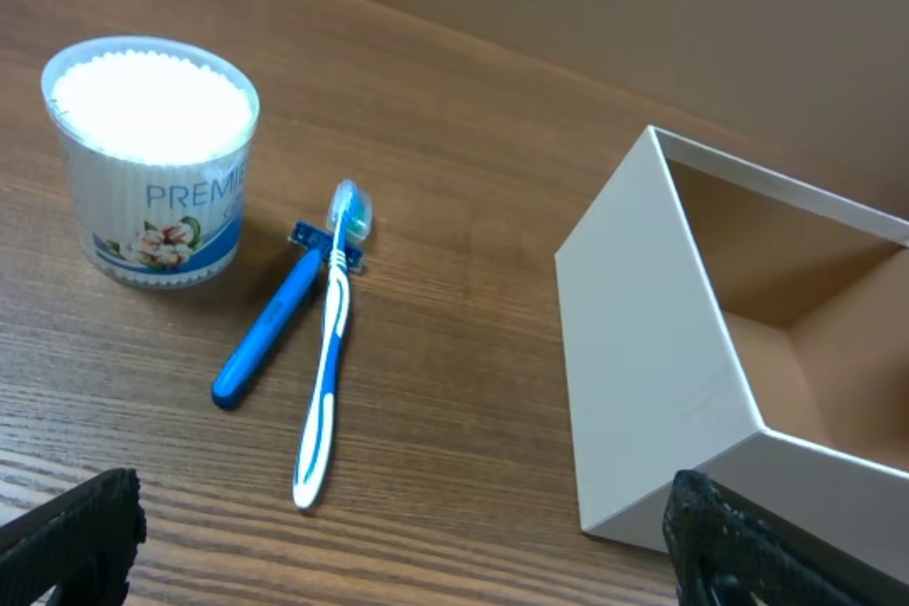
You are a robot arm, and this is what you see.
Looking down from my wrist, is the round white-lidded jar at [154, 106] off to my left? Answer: yes
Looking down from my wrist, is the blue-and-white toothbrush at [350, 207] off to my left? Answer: yes
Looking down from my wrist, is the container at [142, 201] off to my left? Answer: yes
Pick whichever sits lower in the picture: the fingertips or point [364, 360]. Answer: the fingertips
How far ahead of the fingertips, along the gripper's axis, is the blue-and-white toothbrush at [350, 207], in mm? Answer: 228 millimetres
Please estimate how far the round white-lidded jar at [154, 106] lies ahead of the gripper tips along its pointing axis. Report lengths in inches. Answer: 6.4 inches
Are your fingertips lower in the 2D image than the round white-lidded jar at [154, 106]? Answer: yes
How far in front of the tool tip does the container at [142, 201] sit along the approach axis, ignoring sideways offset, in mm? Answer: 140 millimetres
